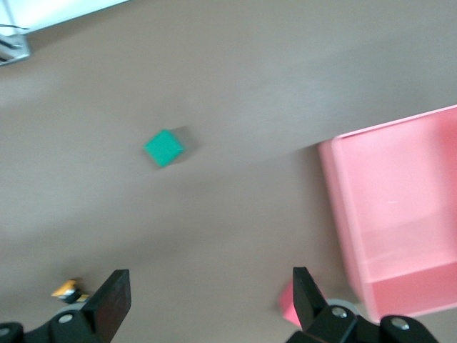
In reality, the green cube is 0.055 m wide.
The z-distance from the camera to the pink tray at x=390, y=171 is 0.527 m.
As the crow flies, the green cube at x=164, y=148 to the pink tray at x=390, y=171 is 0.427 m.
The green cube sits 0.480 m from the camera.
